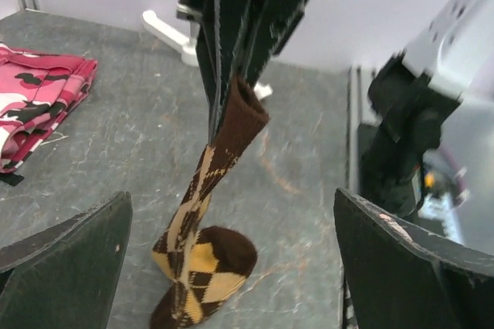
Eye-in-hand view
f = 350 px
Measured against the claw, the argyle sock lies left.
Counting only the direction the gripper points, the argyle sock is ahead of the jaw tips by 2.3 inches.
